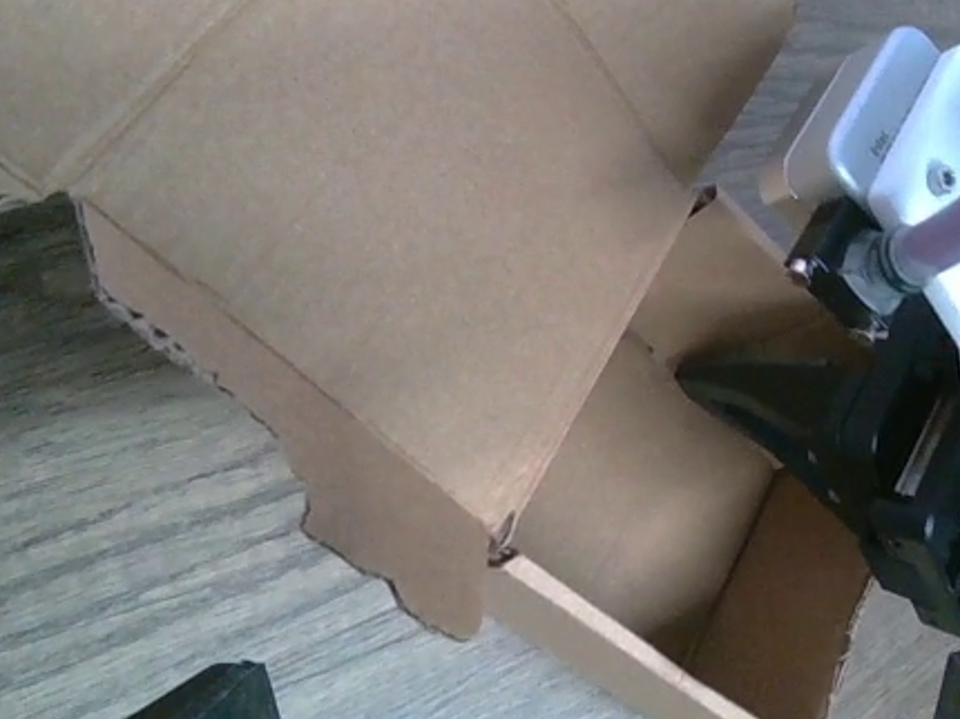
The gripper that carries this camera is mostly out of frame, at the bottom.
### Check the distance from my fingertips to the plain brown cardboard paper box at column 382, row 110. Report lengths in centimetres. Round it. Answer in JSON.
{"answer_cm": 12}

